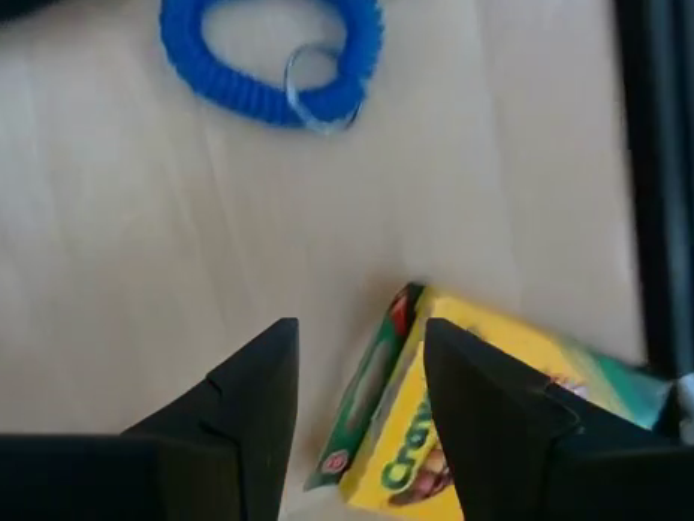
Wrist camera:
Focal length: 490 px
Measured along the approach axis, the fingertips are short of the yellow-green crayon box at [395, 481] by 0.9 in.
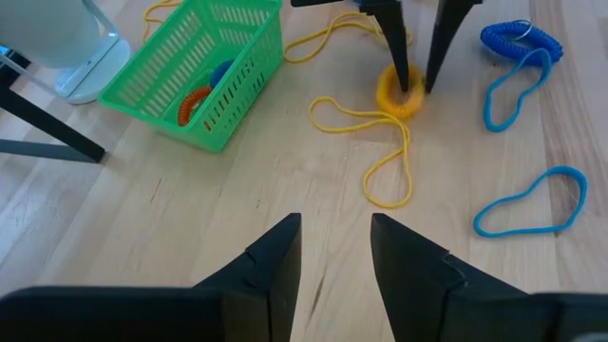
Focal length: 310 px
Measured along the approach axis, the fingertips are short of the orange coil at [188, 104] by 7.7 in.
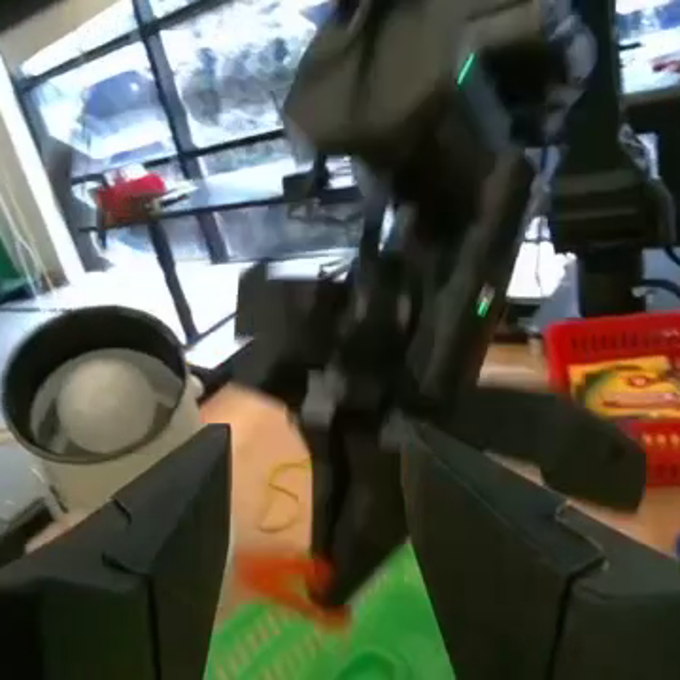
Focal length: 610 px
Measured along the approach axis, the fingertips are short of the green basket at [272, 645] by 6.9 in.
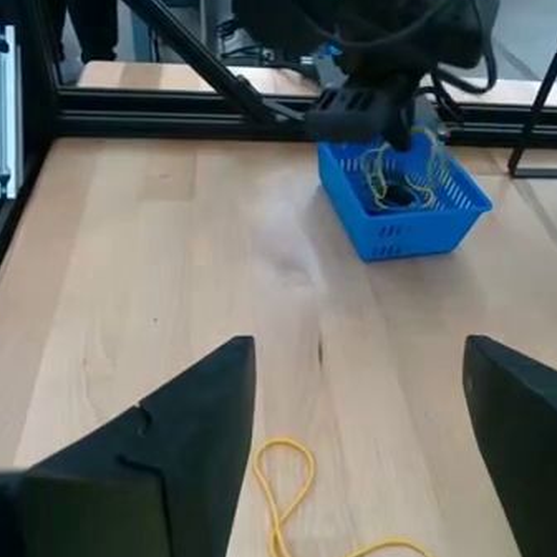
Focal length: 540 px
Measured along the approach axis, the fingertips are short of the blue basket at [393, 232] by 12.4 in.
